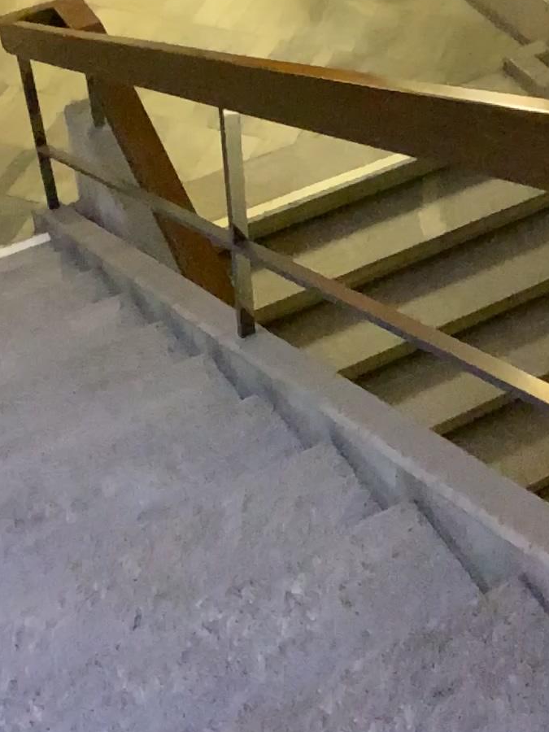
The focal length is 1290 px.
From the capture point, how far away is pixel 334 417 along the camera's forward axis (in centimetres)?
274

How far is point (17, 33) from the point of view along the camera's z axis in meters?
3.72

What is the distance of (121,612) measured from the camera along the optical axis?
248cm

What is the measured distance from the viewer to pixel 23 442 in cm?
328

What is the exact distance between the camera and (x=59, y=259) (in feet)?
15.3

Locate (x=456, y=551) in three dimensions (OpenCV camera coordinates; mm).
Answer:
(318, 320, 2302)

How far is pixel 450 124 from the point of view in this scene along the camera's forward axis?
185 cm

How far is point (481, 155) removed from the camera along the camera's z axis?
179 cm

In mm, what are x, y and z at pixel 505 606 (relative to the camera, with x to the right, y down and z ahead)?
(377, 389, 2162)

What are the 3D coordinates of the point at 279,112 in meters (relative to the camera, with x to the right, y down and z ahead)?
(0.01, -0.47, 2.36)

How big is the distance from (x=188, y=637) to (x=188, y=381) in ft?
3.57

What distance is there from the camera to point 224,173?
9.40ft

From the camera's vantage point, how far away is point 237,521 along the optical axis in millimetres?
2668
